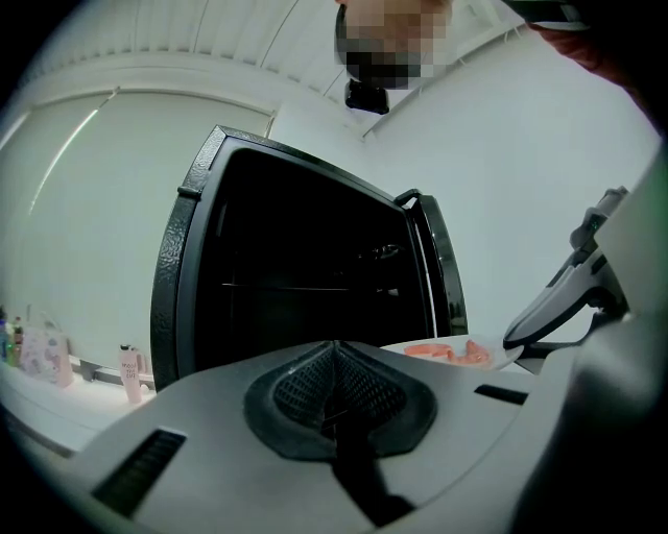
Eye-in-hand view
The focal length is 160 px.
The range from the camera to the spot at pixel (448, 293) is 25 centimeters.
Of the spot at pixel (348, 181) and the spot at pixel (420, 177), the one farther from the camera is the spot at pixel (420, 177).
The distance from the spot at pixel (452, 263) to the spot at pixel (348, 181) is 25 centimeters.
